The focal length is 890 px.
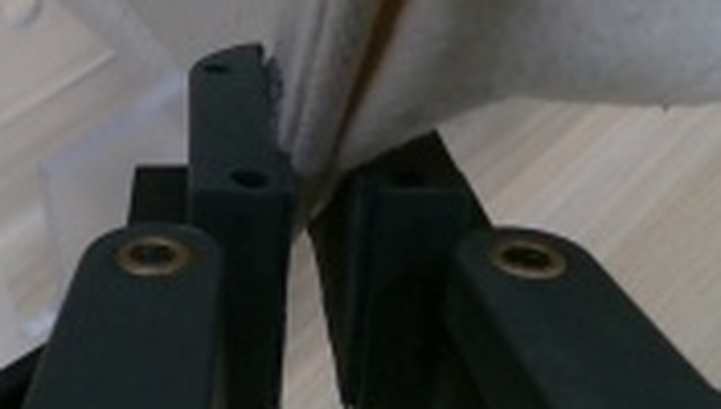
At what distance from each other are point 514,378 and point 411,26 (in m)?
0.036

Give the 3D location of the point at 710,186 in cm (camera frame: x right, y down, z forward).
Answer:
(8.2, -0.5, 22.7)

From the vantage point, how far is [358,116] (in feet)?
0.311

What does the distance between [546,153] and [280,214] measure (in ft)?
0.495

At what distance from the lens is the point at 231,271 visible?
0.085m

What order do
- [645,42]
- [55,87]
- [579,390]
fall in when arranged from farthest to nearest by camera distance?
[55,87]
[645,42]
[579,390]

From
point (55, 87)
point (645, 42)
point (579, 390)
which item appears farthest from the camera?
point (55, 87)

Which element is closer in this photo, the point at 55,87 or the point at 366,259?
the point at 366,259

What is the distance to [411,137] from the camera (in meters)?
0.097

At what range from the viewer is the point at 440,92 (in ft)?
0.304

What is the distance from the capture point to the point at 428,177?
90 mm

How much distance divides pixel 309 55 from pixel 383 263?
23mm

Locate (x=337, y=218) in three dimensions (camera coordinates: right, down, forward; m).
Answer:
(-0.003, 0.001, 0.098)

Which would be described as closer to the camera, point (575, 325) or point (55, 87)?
point (575, 325)

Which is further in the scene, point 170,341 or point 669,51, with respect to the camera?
point 669,51

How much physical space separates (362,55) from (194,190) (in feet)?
0.075

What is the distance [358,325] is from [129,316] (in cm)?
2.9

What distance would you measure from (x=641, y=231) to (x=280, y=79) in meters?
0.135

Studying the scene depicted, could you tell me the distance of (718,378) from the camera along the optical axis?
20.0 centimetres

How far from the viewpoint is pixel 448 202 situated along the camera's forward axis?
8.8 cm

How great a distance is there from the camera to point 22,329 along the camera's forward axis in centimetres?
18.1

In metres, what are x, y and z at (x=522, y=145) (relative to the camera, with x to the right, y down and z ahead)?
(0.039, -0.015, 0.226)

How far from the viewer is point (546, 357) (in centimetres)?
6.8
